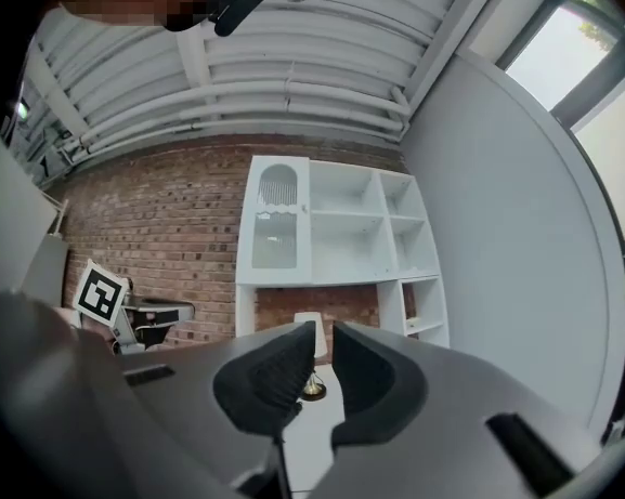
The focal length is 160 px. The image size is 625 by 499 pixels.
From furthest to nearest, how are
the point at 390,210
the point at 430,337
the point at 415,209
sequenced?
the point at 390,210 > the point at 415,209 > the point at 430,337

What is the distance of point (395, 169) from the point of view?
1.342 meters

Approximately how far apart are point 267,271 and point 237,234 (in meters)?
0.504

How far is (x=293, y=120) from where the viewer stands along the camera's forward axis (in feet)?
3.776

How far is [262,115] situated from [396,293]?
1641 millimetres

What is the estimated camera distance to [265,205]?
721mm

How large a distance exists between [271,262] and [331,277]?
0.859ft

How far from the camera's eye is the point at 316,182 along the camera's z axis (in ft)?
3.240

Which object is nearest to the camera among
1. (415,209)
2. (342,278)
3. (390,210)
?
(342,278)

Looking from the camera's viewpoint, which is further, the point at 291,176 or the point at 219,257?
the point at 219,257

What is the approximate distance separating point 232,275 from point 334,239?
654 mm

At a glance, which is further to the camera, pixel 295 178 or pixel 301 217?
pixel 295 178

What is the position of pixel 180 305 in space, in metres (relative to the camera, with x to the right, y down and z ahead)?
(-0.225, 0.096, 0.232)

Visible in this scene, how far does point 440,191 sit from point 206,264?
171.7 centimetres

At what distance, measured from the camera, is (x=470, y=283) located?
0.755 metres

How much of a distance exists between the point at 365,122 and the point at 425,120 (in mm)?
565

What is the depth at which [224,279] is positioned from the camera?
92.7 cm

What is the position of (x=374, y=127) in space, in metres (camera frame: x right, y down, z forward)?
(0.558, -1.137, 1.231)

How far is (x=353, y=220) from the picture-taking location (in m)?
0.841

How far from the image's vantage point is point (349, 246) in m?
0.985

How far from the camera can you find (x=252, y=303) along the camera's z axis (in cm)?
85.0

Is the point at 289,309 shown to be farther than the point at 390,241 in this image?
Yes

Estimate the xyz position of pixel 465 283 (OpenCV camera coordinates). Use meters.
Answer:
(0.971, 0.227, 0.793)
